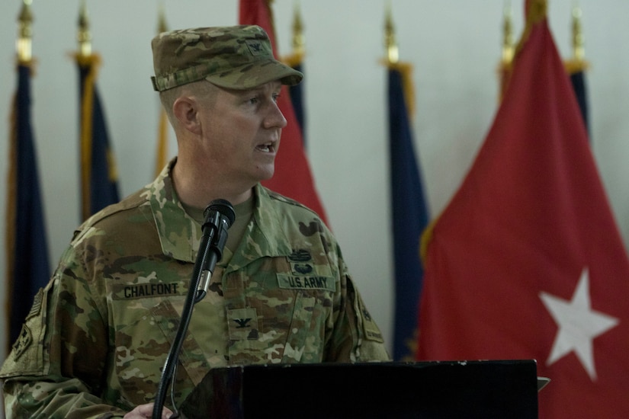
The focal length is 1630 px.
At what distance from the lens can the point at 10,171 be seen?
521 centimetres

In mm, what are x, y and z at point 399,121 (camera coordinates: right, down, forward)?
(310, -320, 5937)

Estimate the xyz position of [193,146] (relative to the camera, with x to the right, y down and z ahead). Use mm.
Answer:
(-230, -119, 3102)

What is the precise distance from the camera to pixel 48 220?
5547 mm

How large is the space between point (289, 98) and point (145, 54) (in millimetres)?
677

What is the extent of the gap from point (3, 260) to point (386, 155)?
1.67 metres

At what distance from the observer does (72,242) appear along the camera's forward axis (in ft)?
10.2

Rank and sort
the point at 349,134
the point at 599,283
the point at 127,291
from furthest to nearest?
the point at 349,134 > the point at 599,283 > the point at 127,291

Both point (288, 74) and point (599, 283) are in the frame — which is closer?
point (288, 74)

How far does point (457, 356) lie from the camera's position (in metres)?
5.17

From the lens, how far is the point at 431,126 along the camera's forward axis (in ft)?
21.1

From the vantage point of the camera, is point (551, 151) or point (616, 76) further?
point (616, 76)

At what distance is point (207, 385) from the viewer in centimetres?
206

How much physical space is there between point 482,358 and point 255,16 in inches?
50.1

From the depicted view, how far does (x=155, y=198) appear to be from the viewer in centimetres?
316

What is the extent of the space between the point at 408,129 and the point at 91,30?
1.19 metres

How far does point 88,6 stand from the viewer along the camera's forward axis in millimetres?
5711

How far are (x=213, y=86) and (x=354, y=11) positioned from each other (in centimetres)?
331

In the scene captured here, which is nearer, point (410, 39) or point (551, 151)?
point (551, 151)

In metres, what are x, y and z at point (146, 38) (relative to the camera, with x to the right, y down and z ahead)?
(-0.60, -0.61, 5.80)

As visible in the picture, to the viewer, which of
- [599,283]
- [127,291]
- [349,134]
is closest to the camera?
[127,291]

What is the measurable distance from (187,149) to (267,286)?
1.00 feet

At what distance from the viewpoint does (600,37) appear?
6.75 metres
